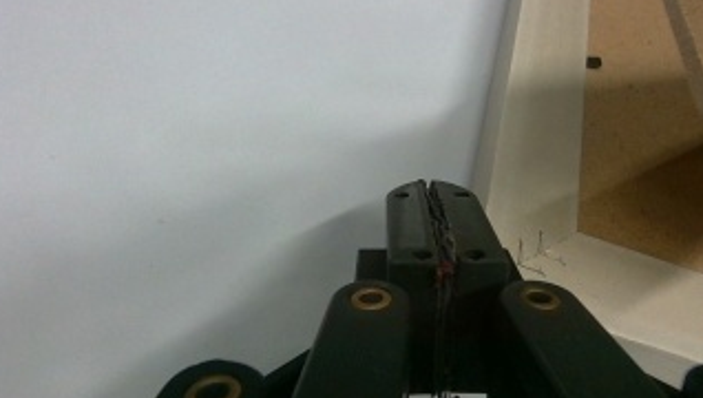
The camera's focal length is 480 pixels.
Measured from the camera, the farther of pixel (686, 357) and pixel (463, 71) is pixel (463, 71).
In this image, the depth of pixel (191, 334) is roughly 10.7 centimetres.
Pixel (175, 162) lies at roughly 12.8 centimetres from the camera.
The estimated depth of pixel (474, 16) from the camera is 17.2 centimetres.
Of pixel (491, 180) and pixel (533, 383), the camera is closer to pixel (533, 383).
